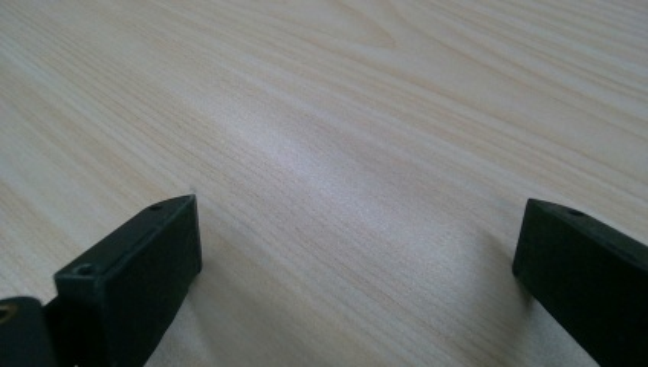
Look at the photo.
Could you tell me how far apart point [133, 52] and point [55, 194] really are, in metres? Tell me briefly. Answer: The distance from point [133, 52] to point [55, 194] is 0.067 metres.
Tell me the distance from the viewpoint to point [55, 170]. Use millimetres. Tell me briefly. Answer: Relative to the camera, point [55, 170] sits at a depth of 114 millimetres.
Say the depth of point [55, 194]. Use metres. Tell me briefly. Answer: Looking through the camera, point [55, 194] is about 0.109 metres away.
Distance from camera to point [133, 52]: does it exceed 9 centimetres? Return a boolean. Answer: True
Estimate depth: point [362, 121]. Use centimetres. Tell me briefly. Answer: In this image, the depth of point [362, 121] is roughly 12.3 centimetres.
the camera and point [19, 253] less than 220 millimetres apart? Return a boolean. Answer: True
